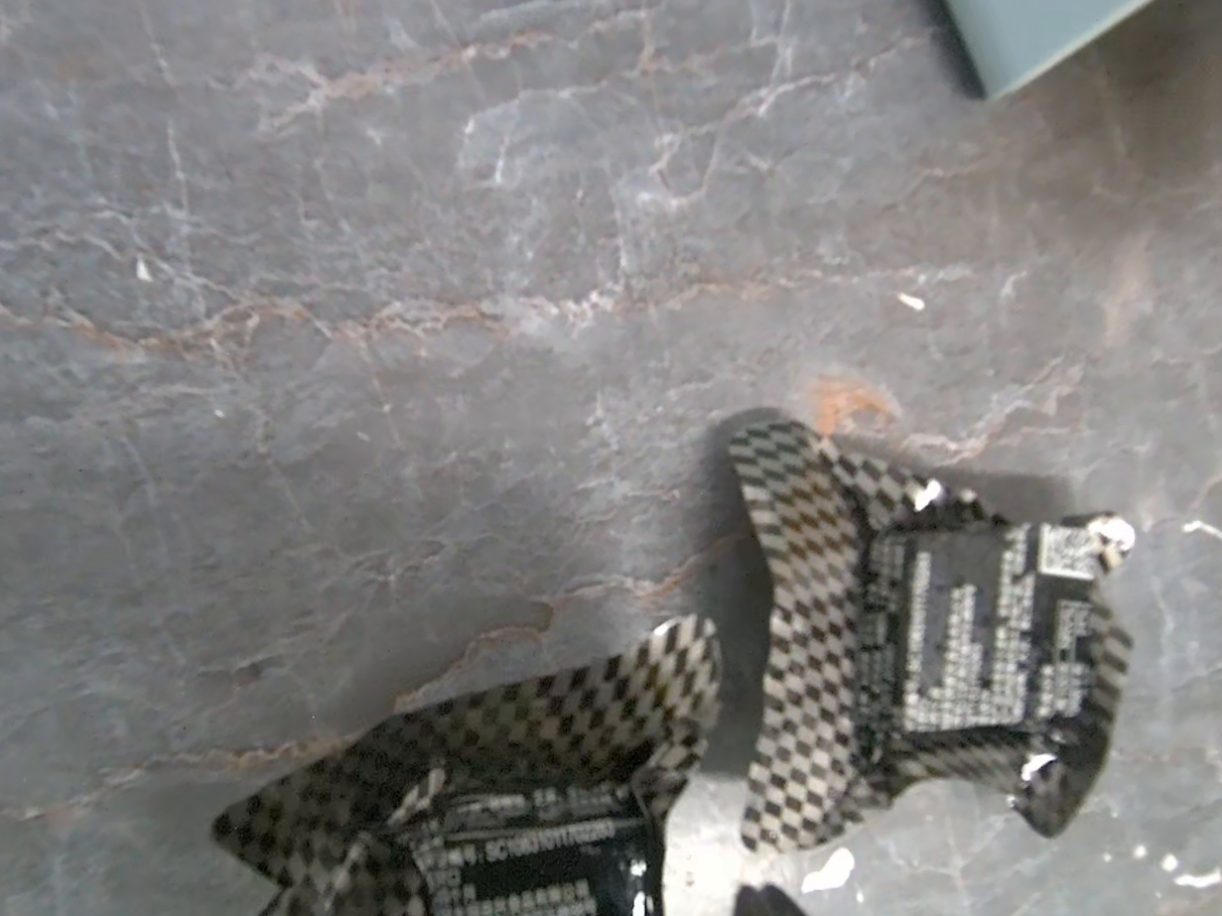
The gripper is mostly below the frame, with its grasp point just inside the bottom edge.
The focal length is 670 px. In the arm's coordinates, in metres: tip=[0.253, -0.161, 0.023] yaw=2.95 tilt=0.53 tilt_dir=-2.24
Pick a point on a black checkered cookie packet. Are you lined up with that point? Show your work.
Black checkered cookie packet: pixel (613, 719)
Going straight down, the gripper lands at: (525, 914)
Error right in the picture ≈ 0.016 m
Error up in the picture ≈ 0.024 m
Picture right, in the arm's axes = (cos(yaw), sin(yaw)) = (cos(2.95), sin(2.95)) = (-0.982, 0.190)
Picture up, in the arm's axes = (-sin(yaw), cos(yaw)) = (-0.190, -0.982)
Move = error right * picture right + error up * picture up = 0.016 * (-0.982, 0.190) + 0.024 * (-0.190, -0.982) = (-0.020, -0.021) m
Goal = tip + move = (0.253, -0.161) + (-0.020, -0.021) = (0.233, -0.182) m
Distance to move = sqrt((-0.020)^2 + (-0.021)^2) = 0.029 m
Lined up (within 0.02 m)? 0.029 >= 0.02, so no
